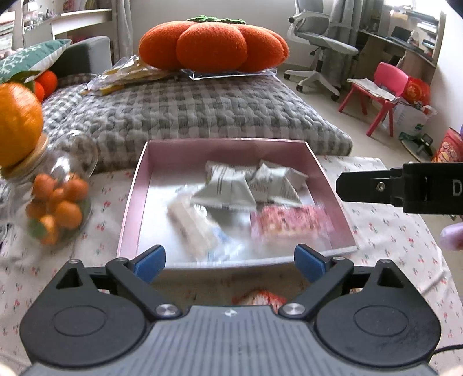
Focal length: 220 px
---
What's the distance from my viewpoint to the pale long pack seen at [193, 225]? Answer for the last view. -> ~23.6 cm
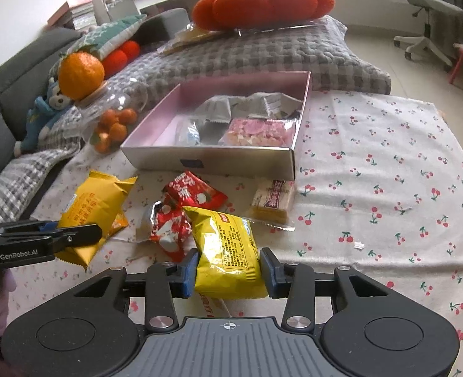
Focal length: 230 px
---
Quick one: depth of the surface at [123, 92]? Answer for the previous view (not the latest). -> ~36.9 cm
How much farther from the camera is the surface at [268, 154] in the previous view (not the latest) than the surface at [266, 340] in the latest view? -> 28.2 cm
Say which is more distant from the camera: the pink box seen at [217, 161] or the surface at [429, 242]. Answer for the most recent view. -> the pink box seen at [217, 161]
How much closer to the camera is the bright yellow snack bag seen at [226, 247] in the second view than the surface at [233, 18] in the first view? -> 132.0 cm
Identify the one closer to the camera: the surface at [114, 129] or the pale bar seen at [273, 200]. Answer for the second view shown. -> the pale bar seen at [273, 200]
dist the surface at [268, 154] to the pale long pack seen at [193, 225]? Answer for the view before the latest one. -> ~17.3 cm
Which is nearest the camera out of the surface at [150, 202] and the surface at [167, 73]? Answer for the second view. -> the surface at [150, 202]
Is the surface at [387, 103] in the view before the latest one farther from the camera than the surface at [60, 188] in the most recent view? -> yep
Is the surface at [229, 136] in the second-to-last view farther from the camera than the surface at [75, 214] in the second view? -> yep
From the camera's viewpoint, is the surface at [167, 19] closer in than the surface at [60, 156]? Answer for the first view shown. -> nope
